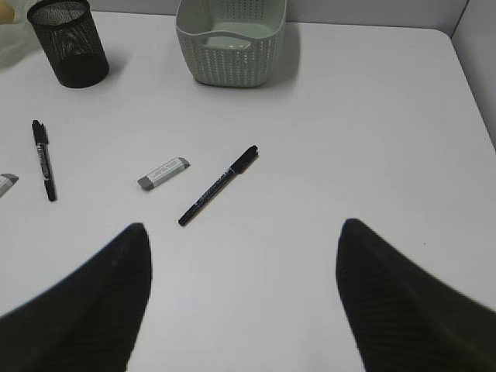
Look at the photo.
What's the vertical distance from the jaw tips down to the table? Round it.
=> 10 inches
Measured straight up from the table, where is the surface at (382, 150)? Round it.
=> 0 inches
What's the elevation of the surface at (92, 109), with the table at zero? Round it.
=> 0 inches
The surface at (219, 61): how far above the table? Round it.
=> 2 inches
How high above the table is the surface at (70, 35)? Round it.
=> 3 inches
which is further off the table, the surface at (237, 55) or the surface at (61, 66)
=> the surface at (237, 55)
